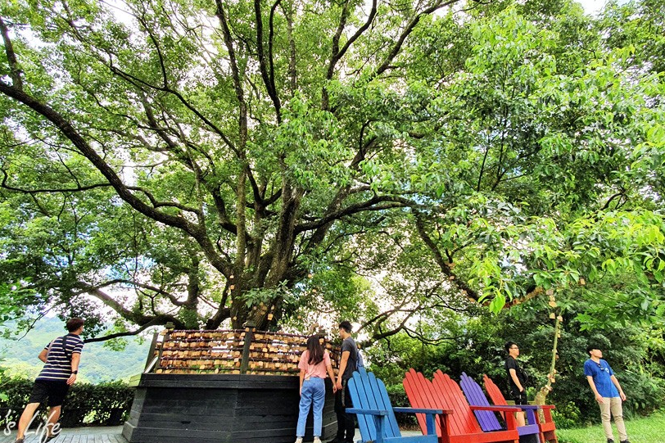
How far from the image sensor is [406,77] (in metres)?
9.54

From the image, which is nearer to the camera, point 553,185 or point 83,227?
point 553,185

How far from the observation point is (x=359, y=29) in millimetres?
9479

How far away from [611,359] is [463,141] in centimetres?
862

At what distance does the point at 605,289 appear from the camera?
5479 millimetres

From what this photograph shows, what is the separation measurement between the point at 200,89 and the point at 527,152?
8.69 metres

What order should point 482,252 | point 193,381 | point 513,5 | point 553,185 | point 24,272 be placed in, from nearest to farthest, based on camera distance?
point 482,252 → point 553,185 → point 193,381 → point 513,5 → point 24,272

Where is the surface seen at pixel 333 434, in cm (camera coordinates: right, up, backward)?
(4, -408, -723)

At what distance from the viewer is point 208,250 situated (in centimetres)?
982

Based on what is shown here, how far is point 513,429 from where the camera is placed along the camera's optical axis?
4.54 metres

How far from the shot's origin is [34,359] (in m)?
5.62

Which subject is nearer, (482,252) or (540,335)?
(482,252)

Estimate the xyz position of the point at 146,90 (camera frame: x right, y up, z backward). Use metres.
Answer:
(-4.75, 3.37, -9.80)

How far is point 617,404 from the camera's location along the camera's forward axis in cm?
589

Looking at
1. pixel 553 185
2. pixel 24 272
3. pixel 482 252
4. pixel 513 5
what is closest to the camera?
pixel 482 252

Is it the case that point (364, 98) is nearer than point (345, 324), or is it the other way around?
point (345, 324)

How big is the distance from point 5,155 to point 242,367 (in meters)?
9.24

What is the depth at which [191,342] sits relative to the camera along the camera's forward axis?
7083 millimetres

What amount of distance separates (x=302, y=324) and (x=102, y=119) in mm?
8332

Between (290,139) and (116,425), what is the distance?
9.57 metres

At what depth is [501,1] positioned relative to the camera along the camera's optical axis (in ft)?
28.4

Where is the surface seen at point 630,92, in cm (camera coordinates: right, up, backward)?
(420, 183, -498)

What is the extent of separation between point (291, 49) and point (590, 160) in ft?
26.4
